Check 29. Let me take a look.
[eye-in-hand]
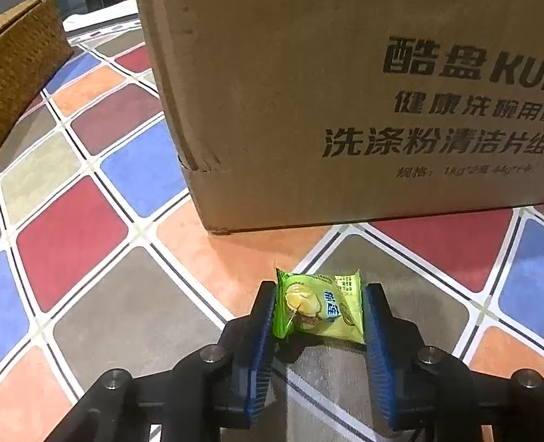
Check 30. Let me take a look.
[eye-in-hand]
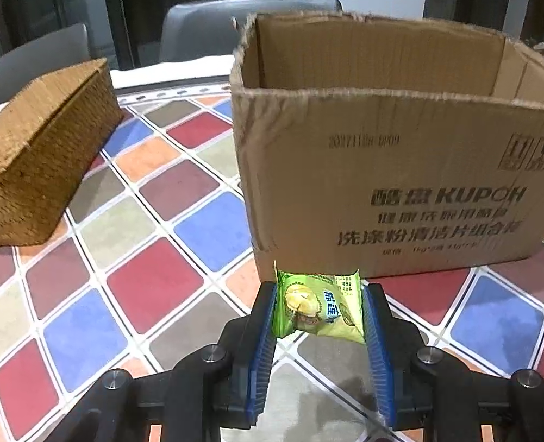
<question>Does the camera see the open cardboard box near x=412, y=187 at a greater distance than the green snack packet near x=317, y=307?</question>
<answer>yes</answer>
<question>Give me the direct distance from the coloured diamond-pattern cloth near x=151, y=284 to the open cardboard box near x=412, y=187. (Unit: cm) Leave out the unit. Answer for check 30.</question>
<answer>20.0</answer>
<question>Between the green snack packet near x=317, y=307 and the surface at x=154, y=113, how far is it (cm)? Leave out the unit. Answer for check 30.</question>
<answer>42.1</answer>
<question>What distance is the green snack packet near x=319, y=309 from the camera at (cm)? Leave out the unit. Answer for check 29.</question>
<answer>11.0</answer>
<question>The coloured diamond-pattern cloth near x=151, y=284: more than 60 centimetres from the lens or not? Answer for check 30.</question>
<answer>no</answer>
